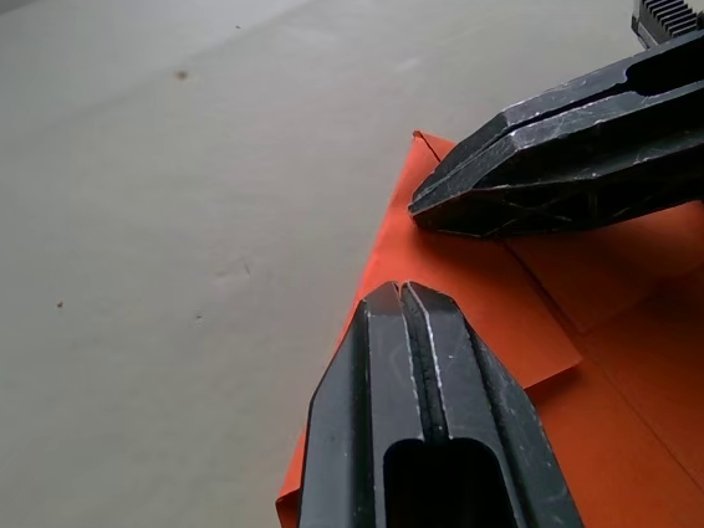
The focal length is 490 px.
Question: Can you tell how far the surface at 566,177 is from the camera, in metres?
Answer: around 0.097 m

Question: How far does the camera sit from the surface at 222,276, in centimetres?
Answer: around 11.5 cm

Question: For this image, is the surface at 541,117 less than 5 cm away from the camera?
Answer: no

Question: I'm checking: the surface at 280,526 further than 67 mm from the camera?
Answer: yes

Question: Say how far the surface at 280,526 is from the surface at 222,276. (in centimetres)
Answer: around 5.5 cm

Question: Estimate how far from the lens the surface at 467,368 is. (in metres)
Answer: around 0.067 m

